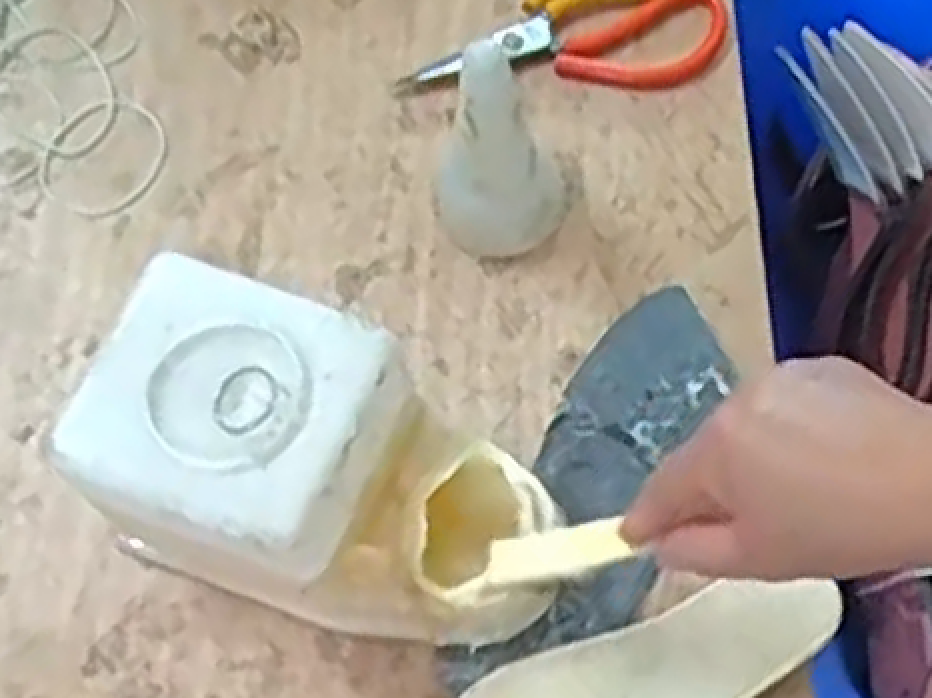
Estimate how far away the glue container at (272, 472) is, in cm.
56.3
